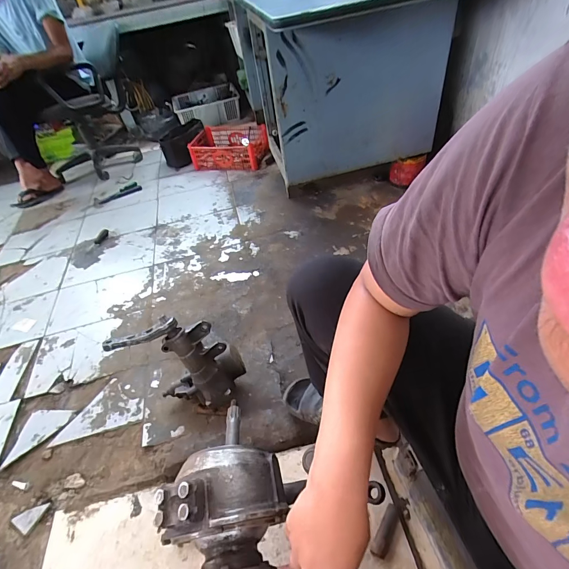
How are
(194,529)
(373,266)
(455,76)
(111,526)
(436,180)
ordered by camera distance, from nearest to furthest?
(436,180), (373,266), (194,529), (111,526), (455,76)

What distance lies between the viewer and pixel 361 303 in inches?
16.39

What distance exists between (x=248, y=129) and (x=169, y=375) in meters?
1.42

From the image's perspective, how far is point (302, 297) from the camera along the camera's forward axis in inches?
20.71

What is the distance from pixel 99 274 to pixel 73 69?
103.8 cm

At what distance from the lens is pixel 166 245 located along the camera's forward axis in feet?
4.87

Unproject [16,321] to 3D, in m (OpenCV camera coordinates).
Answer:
(-0.990, 0.138, 1.238)

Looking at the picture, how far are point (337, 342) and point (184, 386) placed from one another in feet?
2.06

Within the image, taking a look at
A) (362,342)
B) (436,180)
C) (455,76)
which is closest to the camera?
(436,180)

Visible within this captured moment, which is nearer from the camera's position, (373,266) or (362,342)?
(373,266)

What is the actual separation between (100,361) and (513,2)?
5.011 feet

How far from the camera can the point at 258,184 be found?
177.5 centimetres

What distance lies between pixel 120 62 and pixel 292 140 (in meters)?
1.48

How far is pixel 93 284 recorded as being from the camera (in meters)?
1.35

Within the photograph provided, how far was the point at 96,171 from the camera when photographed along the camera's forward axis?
6.201ft

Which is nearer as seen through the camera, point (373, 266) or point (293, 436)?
point (373, 266)

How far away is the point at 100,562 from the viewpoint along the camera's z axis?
73.9cm

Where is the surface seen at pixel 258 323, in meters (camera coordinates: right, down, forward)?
(-0.086, 0.132, 1.134)

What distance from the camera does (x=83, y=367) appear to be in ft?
3.58

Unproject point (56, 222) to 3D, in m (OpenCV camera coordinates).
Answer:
(-1.120, -0.303, 1.649)

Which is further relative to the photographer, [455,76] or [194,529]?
[455,76]

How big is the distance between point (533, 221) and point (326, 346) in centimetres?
37.5

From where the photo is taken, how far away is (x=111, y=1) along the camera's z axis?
2044mm
